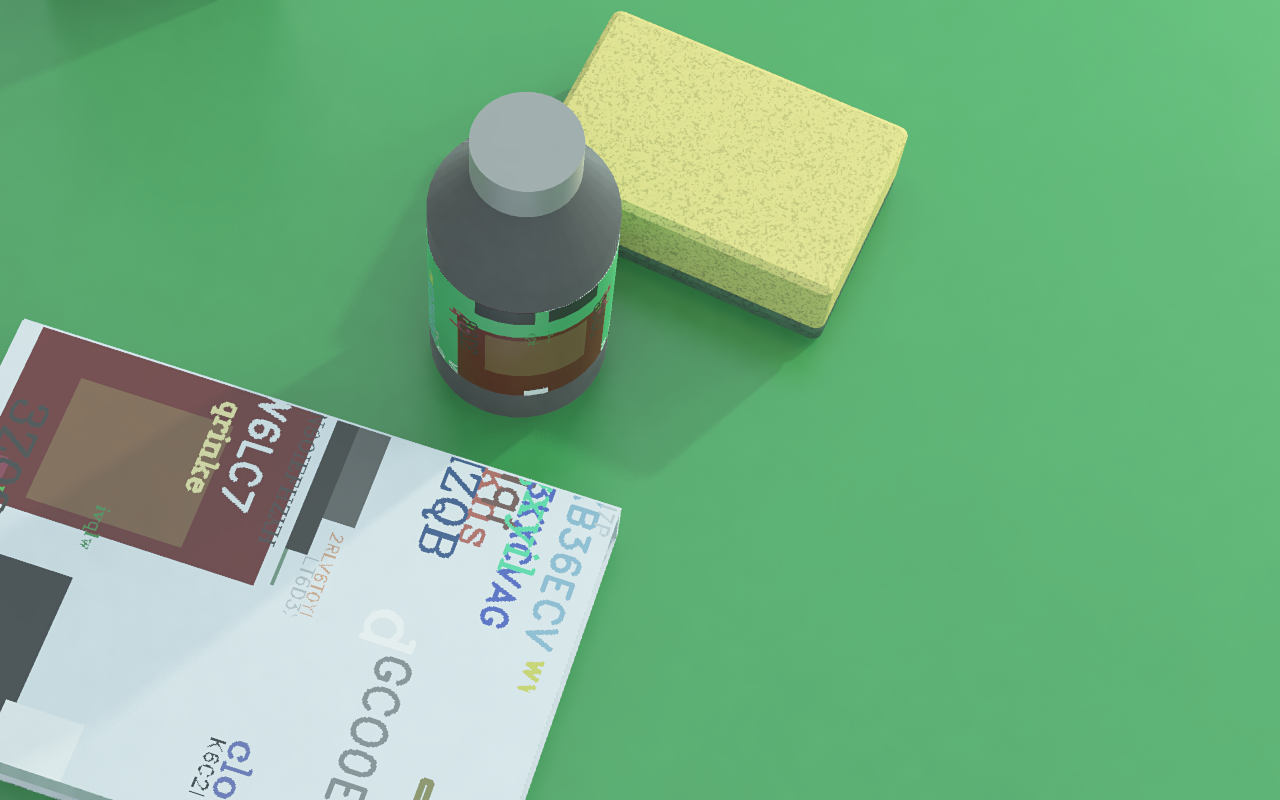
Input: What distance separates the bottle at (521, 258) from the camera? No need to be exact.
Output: 651 millimetres.
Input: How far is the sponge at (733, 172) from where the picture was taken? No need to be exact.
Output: 731 millimetres.
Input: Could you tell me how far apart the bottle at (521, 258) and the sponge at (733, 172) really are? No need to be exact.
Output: 104 millimetres.
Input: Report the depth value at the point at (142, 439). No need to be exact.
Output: 694 millimetres.
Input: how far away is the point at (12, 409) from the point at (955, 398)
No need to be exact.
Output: 273 millimetres.
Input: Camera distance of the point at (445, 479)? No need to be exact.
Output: 695 millimetres.
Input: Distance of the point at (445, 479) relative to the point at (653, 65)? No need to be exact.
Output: 145 millimetres.
